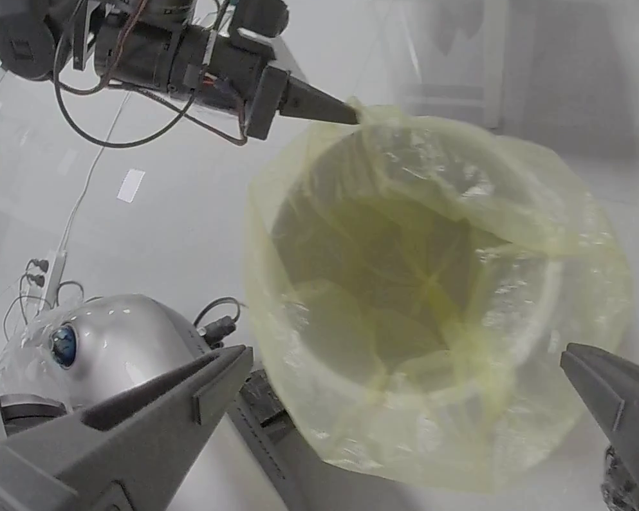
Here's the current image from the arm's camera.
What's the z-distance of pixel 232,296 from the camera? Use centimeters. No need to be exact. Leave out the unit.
59
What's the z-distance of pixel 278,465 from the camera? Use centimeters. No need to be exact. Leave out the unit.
31
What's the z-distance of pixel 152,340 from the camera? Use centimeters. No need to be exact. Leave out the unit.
33
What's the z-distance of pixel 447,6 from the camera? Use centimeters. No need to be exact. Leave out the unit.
56
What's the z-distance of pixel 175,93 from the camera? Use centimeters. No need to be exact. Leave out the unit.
23
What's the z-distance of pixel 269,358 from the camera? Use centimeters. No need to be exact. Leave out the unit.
25
